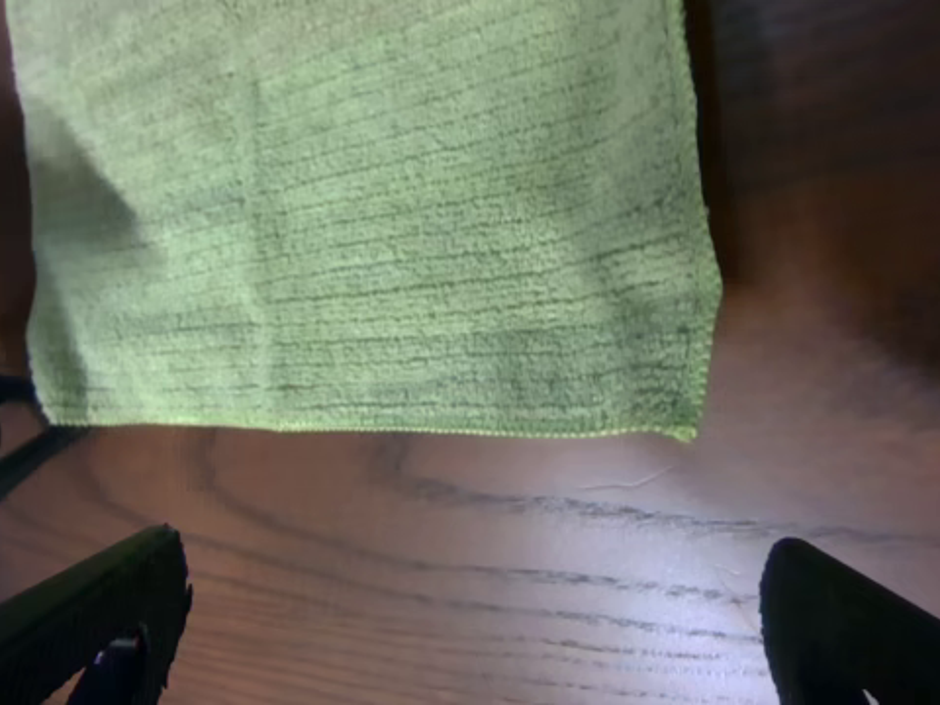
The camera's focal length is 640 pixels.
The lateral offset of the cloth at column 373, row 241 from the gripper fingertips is 31 mm to the left.
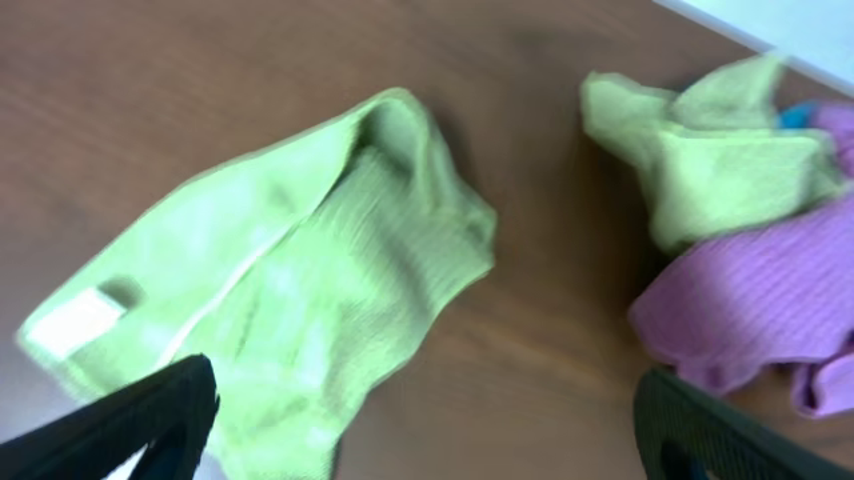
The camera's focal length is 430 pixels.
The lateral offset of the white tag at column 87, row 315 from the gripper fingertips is 192 mm to the left.
